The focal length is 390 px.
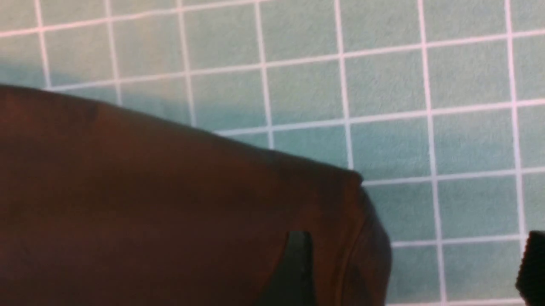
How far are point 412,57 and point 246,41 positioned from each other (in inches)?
3.87

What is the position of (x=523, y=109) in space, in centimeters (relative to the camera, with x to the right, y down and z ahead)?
(13.6, -2.9, 21.8)

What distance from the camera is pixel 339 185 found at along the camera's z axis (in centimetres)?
22.7

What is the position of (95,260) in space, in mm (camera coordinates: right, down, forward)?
(-119, 65, 250)

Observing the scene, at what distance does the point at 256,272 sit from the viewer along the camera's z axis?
23.7 centimetres

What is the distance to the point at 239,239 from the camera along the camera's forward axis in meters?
0.237

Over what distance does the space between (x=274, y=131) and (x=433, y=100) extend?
0.094m

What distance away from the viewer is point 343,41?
22.8cm

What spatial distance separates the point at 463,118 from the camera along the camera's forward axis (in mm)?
222

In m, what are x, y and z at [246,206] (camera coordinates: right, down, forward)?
(-0.021, 0.028, 0.235)

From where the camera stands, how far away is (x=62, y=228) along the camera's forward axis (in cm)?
25.1

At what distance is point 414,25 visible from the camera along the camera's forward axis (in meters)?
0.222

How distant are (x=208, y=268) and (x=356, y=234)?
0.306ft

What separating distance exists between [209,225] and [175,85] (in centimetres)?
9.0

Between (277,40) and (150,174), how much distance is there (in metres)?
0.113

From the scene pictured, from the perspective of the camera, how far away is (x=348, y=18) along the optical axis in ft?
0.744

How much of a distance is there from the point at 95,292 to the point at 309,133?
6.78 inches

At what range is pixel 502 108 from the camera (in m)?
0.219
